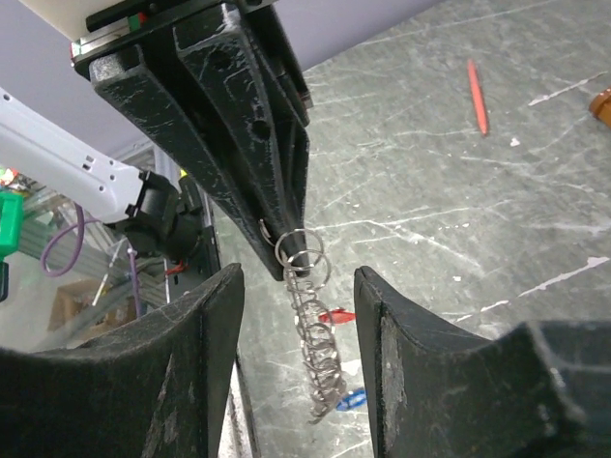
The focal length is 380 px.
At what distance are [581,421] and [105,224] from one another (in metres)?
0.50

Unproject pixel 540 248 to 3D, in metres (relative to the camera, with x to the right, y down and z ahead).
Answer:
(0.266, 0.022, 0.420)

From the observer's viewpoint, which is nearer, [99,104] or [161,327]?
[161,327]

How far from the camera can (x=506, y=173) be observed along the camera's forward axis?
0.47 m

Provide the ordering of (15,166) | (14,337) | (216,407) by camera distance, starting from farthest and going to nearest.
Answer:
(14,337)
(15,166)
(216,407)

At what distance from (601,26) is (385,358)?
0.66 metres

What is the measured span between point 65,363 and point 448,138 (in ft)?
1.80

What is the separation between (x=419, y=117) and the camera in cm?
55.7

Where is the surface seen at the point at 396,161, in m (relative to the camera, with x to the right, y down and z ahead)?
(0.130, -0.095, 0.536)

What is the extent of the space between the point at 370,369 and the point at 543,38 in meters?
0.63

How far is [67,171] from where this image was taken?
1.278ft

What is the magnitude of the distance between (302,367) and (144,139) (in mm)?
551

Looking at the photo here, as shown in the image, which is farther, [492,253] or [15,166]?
[492,253]

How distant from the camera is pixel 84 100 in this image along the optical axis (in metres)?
0.67

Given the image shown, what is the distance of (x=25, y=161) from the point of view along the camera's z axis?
36.8 centimetres

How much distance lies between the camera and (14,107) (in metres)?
0.35

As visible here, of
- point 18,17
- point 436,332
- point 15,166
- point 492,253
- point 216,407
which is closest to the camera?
point 436,332

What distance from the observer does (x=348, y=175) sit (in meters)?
0.55

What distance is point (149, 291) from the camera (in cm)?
59.9

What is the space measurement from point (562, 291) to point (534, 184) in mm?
136

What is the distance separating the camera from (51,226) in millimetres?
745

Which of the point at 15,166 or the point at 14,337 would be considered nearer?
the point at 15,166

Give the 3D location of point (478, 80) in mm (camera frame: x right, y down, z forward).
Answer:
(254, -219, 549)
